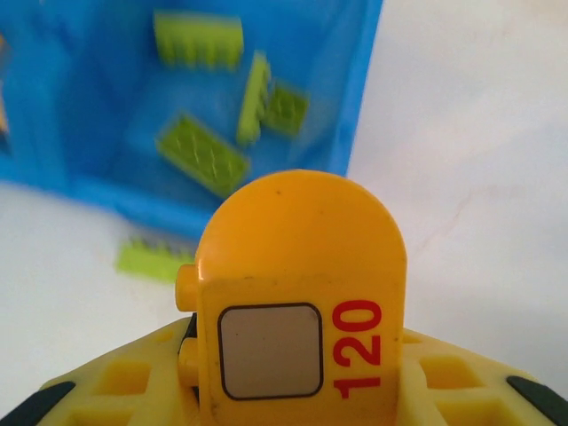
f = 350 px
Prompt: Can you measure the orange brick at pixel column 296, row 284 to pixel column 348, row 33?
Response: 20.5 cm

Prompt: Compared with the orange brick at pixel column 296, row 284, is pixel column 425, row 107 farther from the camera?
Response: Yep

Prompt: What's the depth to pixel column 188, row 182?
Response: The camera is 26.7 cm from pixel column 188, row 182.

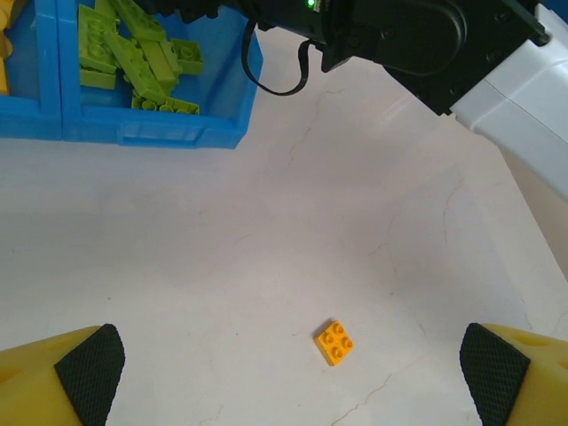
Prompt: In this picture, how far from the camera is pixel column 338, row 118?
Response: That's 50.5 cm.

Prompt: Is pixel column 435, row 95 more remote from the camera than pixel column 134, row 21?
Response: Nope

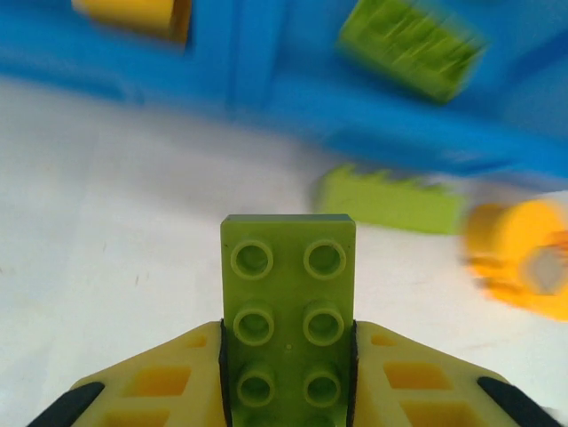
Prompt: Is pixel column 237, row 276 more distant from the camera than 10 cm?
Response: Nope

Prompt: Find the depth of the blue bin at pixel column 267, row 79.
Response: It's 12.1 cm away.

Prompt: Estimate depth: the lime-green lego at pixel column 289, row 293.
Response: About 8.3 cm from the camera.

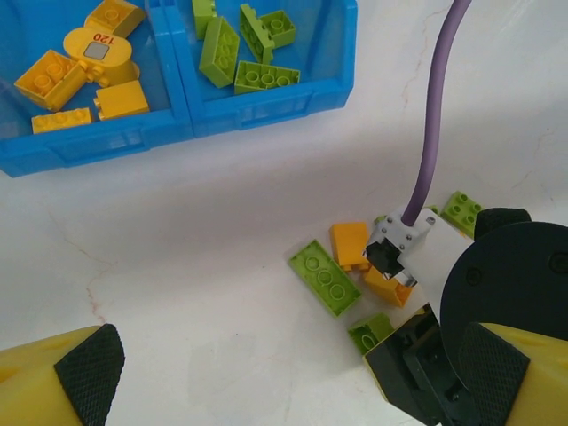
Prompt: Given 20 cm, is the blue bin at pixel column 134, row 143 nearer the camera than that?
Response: Nope

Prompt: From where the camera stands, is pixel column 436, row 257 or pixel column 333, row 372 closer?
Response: Pixel column 436, row 257, I think.

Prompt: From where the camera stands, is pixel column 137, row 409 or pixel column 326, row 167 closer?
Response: That's pixel column 137, row 409.

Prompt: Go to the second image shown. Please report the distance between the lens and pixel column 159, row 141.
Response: Roughly 31.3 cm from the viewpoint.

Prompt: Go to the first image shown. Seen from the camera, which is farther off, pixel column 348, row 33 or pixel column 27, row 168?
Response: Pixel column 348, row 33, it's more distant.

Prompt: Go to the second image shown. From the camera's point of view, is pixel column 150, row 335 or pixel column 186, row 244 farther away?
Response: I think pixel column 186, row 244.

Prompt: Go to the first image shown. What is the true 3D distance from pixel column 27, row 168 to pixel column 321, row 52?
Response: 22.2 cm or so.

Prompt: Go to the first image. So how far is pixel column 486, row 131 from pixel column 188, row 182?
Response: About 29.9 cm, straight-line.

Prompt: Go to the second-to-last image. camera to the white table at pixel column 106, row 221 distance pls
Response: That's 17.4 cm.

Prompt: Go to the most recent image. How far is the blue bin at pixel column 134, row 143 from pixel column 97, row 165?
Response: 5.4 cm

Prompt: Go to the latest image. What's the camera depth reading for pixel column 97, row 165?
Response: About 32.2 cm from the camera.

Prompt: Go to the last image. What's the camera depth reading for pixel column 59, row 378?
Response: 7.0 cm or so.

